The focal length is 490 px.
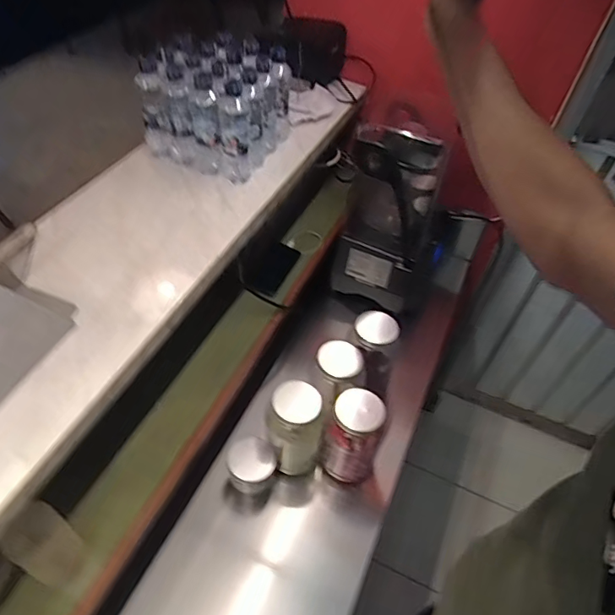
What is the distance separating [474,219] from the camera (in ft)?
4.778

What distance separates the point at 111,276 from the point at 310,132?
2.015 feet

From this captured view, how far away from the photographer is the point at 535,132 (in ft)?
1.577

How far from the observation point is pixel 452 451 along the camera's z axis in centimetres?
243.6

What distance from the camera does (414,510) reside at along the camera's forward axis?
2079 mm

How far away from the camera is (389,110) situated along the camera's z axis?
1.240 meters

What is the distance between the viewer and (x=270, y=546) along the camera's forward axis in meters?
1.700

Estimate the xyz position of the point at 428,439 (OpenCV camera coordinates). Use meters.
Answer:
(0.599, 0.653, 2.422)

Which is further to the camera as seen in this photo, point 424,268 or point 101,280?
point 424,268

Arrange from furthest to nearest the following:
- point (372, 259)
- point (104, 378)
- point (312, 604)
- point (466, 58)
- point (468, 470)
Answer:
1. point (468, 470)
2. point (312, 604)
3. point (372, 259)
4. point (104, 378)
5. point (466, 58)

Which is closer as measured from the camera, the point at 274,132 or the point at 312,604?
the point at 274,132

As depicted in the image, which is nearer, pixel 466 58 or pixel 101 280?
pixel 466 58

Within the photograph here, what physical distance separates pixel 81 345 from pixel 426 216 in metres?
1.025

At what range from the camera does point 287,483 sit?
3.515 feet

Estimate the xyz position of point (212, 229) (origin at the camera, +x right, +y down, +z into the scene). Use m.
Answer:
(-0.174, -0.143, 0.890)

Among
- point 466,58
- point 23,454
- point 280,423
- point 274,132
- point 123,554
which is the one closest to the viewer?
point 466,58

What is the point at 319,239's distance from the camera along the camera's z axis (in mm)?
1276

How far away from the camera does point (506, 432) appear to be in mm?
2342

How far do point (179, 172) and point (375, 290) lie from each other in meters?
0.622

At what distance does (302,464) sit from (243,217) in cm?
50.7

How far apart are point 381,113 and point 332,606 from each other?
5.310ft

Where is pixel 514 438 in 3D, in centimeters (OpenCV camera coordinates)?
(99.0, 62.7, 234.6)

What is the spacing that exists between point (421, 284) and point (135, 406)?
31.18 inches
